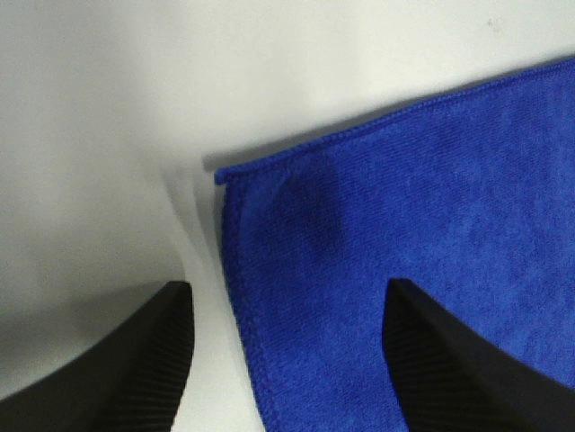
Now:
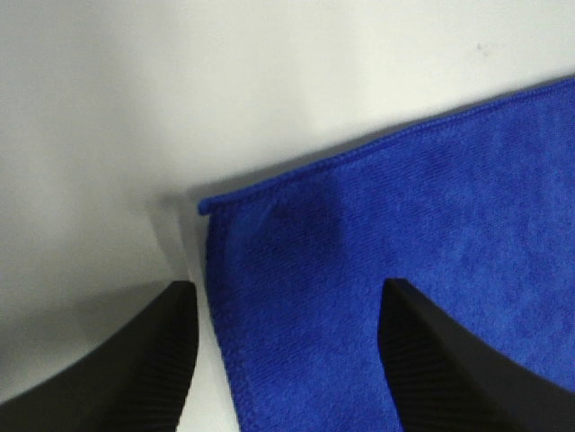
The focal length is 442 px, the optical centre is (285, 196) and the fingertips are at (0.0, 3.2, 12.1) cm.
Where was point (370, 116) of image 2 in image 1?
[380, 91]
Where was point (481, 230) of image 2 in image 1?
[488, 207]
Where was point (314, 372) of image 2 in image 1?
[326, 341]
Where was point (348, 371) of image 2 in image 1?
[357, 341]
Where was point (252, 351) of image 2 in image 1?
[266, 319]
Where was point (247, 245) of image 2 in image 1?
[261, 216]
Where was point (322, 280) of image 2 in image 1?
[334, 252]
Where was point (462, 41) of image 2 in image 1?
[473, 16]
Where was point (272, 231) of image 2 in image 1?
[286, 203]
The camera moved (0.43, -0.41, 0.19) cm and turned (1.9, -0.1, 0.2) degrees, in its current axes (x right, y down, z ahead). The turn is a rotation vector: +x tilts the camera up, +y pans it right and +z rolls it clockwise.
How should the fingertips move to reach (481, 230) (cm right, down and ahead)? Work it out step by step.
In image 1: (488, 207)
Lens distortion: small
Corrected for the turn = (488, 207) rotated by (-1.9, 0.1, -0.2) degrees = (489, 221)
Parallax in y = 221 - 230 = -9 px, too small to triangulate
Estimated depth: about 18.7 cm
Right of the camera = (x - centre x) * depth / focal length = (481 - 285) * 18.7 / 442 = 8.3 cm
Down from the camera = (y - centre y) * depth / focal length = (230 - 196) * 18.7 / 442 = 1.4 cm
Offset = (right, down, depth) - fingertips = (8.3, 1.4, 18.7) - (0.0, 3.2, 12.1) = (8.3, -1.8, 6.6) cm
Between the fingers? no
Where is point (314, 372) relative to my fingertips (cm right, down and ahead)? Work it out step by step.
In image 1: (326, 341)
Lens distortion: small
Corrected for the turn = (326, 341) rotated by (-1.9, 0.1, -0.2) degrees = (328, 357)
Parallax in y = 357 - 372 = -15 px
Pixels from centre = 357 - 196 = 161 px
Depth = (focal length * move down - pixels from centre * move ahead) / parallax = (442 * (-0.41) - 161 * 0.19) / (-15) = (-181.22 - 30.59) / (-15) = -211.81 / (-15) = 14.1 cm
Right of the camera = (x - centre x) * depth / focal length = (314 - 285) * 14.1 / 442 = 0.9 cm
Down from the camera = (y - centre y) * depth / focal length = (372 - 196) * 14.1 / 442 = 5.6 cm
Offset = (right, down, depth) - fingertips = (0.9, 5.6, 14.1) - (0.0, 3.2, 12.1) = (0.9, 2.4, 2.0) cm
Between the fingers? no
